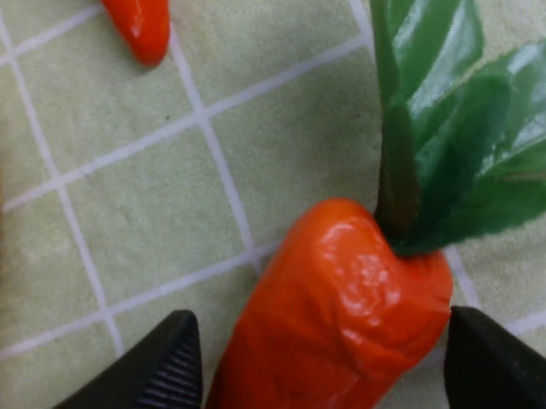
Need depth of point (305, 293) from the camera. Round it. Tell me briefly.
The z-distance from the camera to point (305, 293) is 4 in.
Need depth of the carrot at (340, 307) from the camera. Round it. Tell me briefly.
The z-distance from the camera to the carrot at (340, 307) is 3 in.
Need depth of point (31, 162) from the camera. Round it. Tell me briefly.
The z-distance from the camera to point (31, 162) is 6 in.
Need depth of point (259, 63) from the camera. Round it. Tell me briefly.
The z-distance from the camera to point (259, 63) is 5 in.
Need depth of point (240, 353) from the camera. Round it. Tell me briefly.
The z-distance from the camera to point (240, 353) is 4 in.
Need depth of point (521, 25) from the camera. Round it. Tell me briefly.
The z-distance from the camera to point (521, 25) is 5 in.
